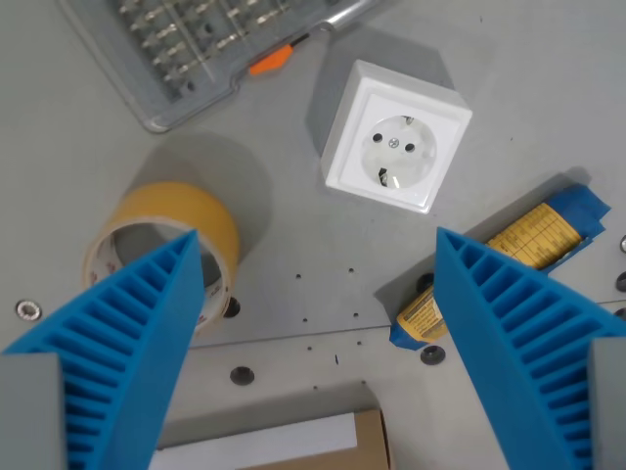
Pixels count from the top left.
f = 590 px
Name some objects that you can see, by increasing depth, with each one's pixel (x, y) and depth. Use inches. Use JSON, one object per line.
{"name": "white power socket", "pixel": [394, 137], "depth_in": 12.8}
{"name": "yellow tape roll", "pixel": [179, 207], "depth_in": 13.4}

